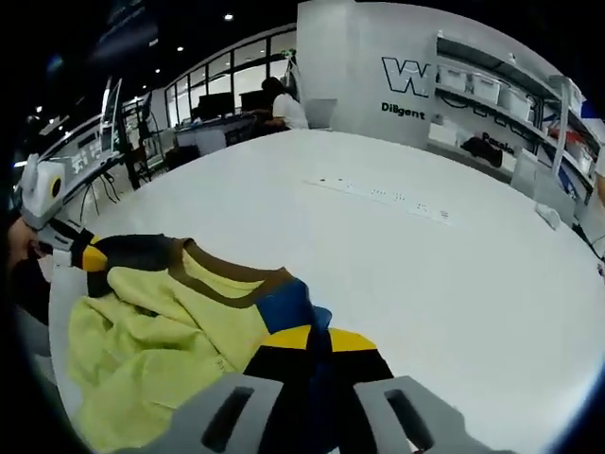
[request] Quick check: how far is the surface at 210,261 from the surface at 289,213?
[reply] 129 mm
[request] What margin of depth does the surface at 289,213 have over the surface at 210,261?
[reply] 85 mm
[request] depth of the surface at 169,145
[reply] 3154 mm
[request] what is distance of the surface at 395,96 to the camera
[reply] 1767 mm
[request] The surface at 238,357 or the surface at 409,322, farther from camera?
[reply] The surface at 409,322
